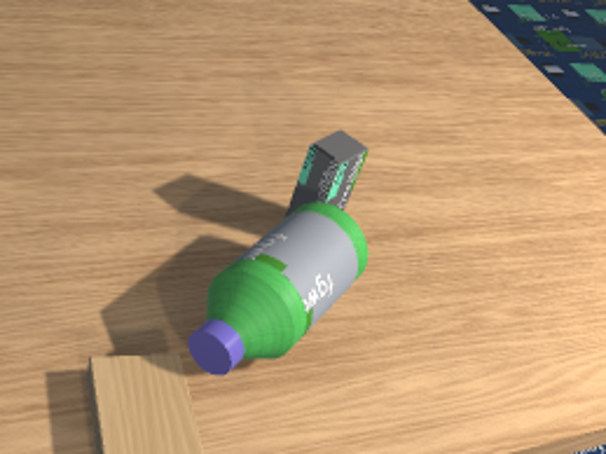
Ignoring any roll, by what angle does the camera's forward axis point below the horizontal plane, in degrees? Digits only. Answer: 38
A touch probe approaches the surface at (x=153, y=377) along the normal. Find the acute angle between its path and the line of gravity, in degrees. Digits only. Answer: 0
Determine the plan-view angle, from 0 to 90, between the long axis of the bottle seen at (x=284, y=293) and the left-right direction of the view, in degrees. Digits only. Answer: 59
